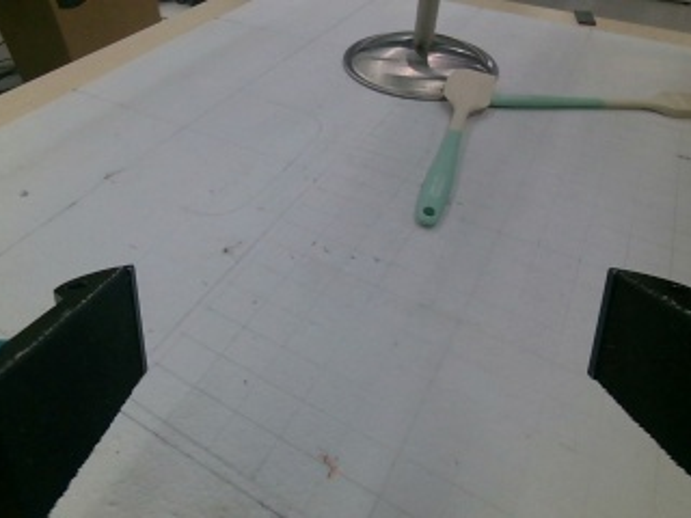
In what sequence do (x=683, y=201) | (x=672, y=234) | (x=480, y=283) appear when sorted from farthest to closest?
(x=683, y=201)
(x=672, y=234)
(x=480, y=283)

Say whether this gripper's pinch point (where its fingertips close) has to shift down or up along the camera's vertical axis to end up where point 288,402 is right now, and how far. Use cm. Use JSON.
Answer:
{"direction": "down", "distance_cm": 5.7}

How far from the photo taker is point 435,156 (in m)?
0.342

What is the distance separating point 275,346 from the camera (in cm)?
23.1

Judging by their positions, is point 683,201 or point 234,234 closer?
point 234,234

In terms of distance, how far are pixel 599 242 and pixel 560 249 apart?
2.7 centimetres

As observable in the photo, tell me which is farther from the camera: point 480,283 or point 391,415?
point 480,283

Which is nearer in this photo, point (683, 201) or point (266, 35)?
point (683, 201)

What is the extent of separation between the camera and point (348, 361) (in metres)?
0.227

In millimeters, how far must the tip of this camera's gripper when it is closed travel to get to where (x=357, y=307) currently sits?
138

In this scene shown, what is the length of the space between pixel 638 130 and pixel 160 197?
1.226 feet

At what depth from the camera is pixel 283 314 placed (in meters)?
0.245

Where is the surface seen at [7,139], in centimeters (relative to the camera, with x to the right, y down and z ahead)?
(-26.2, -9.3, 34.7)

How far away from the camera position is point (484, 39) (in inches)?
20.19

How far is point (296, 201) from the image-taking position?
309 mm

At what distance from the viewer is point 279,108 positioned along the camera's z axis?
1.284 ft

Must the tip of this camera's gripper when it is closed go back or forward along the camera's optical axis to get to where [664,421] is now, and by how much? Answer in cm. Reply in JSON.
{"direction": "back", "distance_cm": 4.2}

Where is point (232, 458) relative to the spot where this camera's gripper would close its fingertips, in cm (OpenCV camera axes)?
(-5.1, 7.6, 7.8)

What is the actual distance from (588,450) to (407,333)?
0.092 metres

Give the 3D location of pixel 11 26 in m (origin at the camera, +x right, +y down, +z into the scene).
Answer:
(-1.056, -0.735, 1.414)

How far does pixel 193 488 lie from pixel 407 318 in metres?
0.128

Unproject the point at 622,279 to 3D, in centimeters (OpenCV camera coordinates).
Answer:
(4.5, 0.3, 7.8)

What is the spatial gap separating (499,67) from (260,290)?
35.3 centimetres

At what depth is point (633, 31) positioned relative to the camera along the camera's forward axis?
0.553 meters

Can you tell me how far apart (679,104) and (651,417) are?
436mm

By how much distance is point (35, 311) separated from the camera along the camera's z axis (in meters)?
0.237

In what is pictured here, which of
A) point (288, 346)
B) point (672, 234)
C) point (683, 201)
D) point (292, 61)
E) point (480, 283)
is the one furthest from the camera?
point (292, 61)
